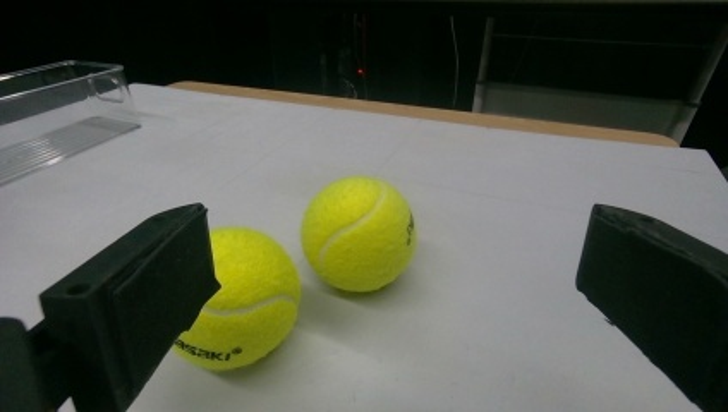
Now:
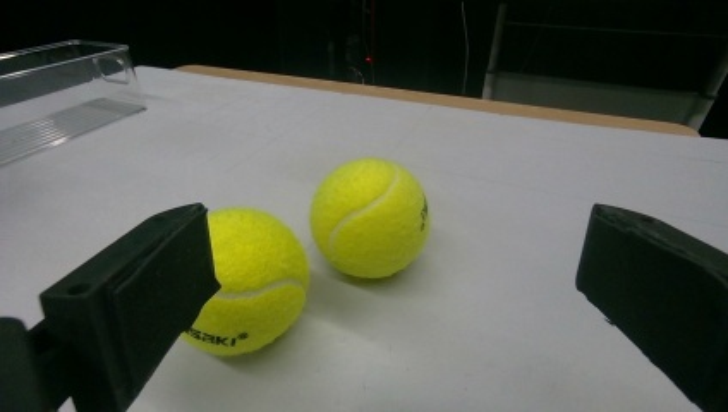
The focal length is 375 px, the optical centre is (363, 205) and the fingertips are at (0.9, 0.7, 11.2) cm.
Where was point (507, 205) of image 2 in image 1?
[494, 217]
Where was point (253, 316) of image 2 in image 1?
[246, 332]
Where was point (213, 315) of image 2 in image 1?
[208, 331]
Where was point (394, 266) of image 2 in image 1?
[382, 280]
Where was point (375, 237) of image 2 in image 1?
[363, 253]
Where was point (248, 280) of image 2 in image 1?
[241, 297]
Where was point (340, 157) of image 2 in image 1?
[331, 172]
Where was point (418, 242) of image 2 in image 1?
[404, 257]
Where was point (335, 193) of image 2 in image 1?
[324, 211]
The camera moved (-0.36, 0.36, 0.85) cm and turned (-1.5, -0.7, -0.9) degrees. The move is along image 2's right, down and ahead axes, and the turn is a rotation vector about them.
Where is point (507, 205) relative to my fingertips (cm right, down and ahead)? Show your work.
In image 1: (494, 217)
Lens distortion: small
Without the rotation = (494, 217) rotated by (1.5, 0.7, 0.9) degrees = (499, 209)
Shift in x = 499 - 507 = -8 px, too small to triangulate
Depth by eye ≈ 27.2 cm
Right of the camera = (x - centre x) · depth / focal length = (507 - 363) · 27.2 / 375 = 10.4 cm
Down from the camera = (y - centre y) · depth / focal length = (205 - 205) · 27.2 / 375 = 0.0 cm
Offset = (right, down, depth) - fingertips = (10.4, 0.0, 27.2) - (0.9, 0.7, 11.2) = (9.5, -0.7, 16.0) cm
Between the fingers? no
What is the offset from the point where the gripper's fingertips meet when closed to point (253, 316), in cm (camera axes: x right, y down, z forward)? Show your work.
In image 1: (246, 332)
Lens distortion: small
Without the rotation = (246, 332) rotated by (1.5, 0.7, 0.9) degrees = (250, 319)
Shift in x = 250 - 253 = -3 px, too small to triangulate
Depth by eye ≈ 14.8 cm
Right of the camera = (x - centre x) · depth / focal length = (253 - 363) · 14.8 / 375 = -4.3 cm
Down from the camera = (y - centre y) · depth / focal length = (316 - 205) · 14.8 / 375 = 4.4 cm
Offset = (right, down, depth) - fingertips = (-4.3, 4.4, 14.8) - (0.9, 0.7, 11.2) = (-5.2, 3.7, 3.6) cm
Between the fingers? no
